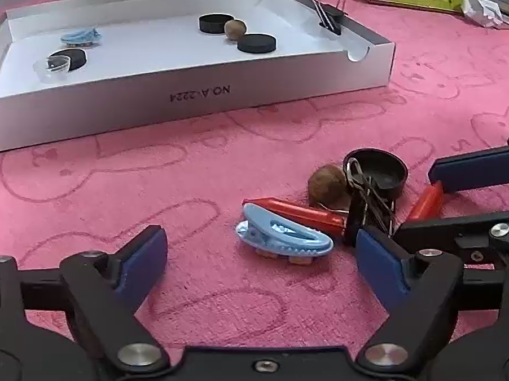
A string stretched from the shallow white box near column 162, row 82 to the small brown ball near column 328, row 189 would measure 11 centimeters.
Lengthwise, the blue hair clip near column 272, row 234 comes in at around 4 centimeters.
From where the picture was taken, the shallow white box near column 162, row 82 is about 24 centimeters away.
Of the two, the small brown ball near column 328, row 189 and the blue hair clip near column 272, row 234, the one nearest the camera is the blue hair clip.
